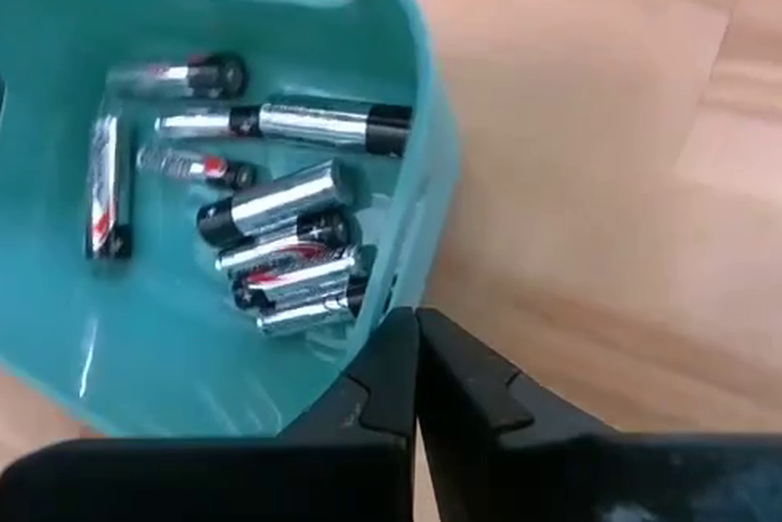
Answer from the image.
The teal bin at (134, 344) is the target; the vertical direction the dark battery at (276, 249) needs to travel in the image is down.
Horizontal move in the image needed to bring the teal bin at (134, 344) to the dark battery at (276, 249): right.
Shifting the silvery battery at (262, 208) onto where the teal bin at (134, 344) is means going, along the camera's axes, 5 centimetres left, 5 centimetres down and 2 centimetres forward.
